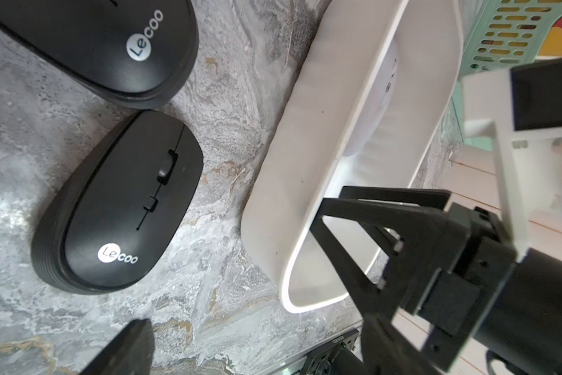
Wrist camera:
Compared with the fingertips, the full-view Lecoo mouse at (x=109, y=223) sits off to the side by 2.6 inches to the left.
In the wrist view, the vertical jog that puts the tool tip in line with the full-view Lecoo mouse at (x=109, y=223) is 0.3 inches up.
The camera depth at the full-view Lecoo mouse at (x=109, y=223) is 5.1 inches.
